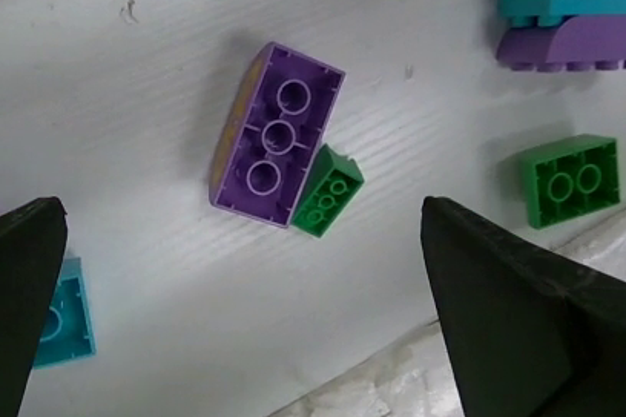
Treating the picture as a map oriented with south at the top, which is further south: the green lego located at [569, 175] or the purple lego located at [286, 97]? Answer: the purple lego
If a person looks straight into the lens, is the green lego located at [569, 175] on their right side relative to the purple lego located at [286, 97]? Answer: no
If I drag the green lego located at [569, 175] straight toward the purple lego located at [286, 97], which way does it move in the image, left or right? Answer: left
